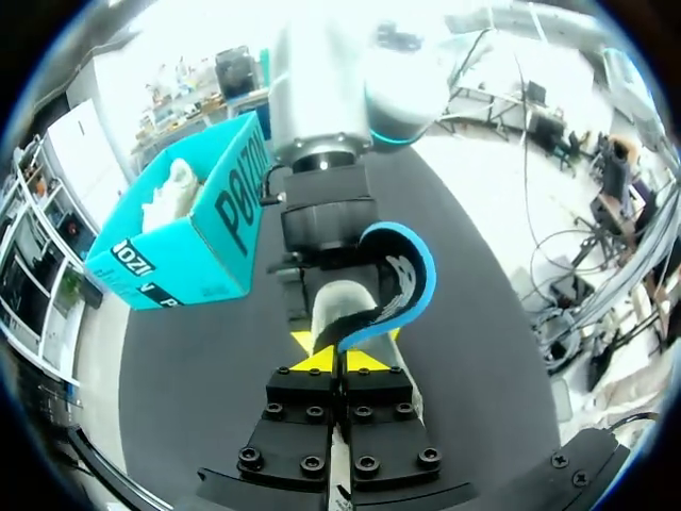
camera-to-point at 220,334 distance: 10.8 in
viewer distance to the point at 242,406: 8.4 in
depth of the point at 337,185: 6.6 in
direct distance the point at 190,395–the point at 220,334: 4.1 in
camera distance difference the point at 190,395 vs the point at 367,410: 6.0 in
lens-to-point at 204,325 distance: 11.1 in
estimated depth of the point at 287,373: 3.3 in
